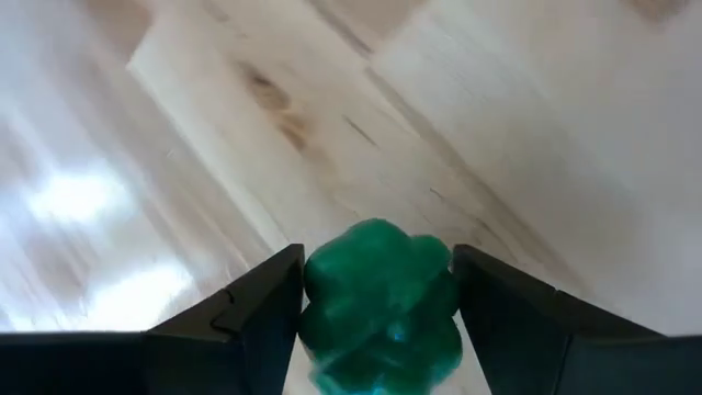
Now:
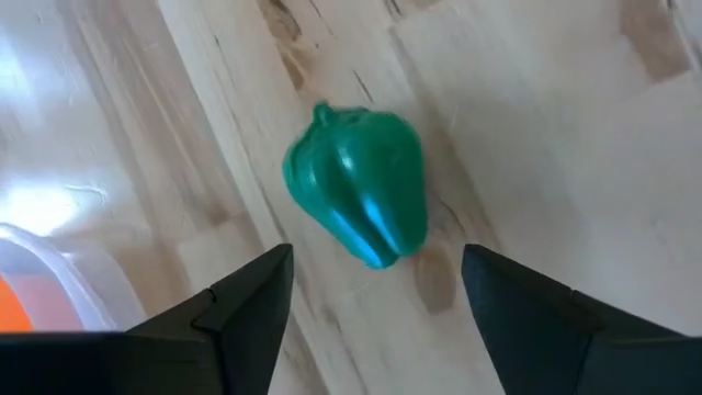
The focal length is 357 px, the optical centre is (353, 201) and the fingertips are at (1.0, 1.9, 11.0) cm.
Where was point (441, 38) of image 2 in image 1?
[416, 59]
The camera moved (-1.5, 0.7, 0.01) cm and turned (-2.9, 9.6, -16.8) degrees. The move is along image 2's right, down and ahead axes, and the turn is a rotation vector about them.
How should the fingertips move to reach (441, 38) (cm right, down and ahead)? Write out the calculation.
Match in image 1: (416, 59)
Lens distortion: small
Corrected for the turn = (416, 59) rotated by (2.9, -9.6, 16.8) degrees = (398, 57)
Shift in x = 398 - 441 = -43 px
Pixels from centre = 398 - 353 = 45 px
Depth = (focal length * move right - pixels from centre * move ahead) / shift = (357 * (-1.5) - 45 * 0.01) / (-43) = (-535.5 - 0.45) / (-43) = -535.95 / (-43) = 12.5 cm
Right of the camera = (x - centre x) * depth / focal length = (441 - 353) * 12.5 / 357 = 3.1 cm
Down from the camera = (y - centre y) * depth / focal length = (38 - 201) * 12.5 / 357 = -5.7 cm
Offset = (right, down, depth) - fingertips = (3.1, -5.7, 12.5) - (1.0, 1.9, 11.0) = (2.1, -7.6, 1.5) cm
If I closed now, would that point be between the fingertips? no
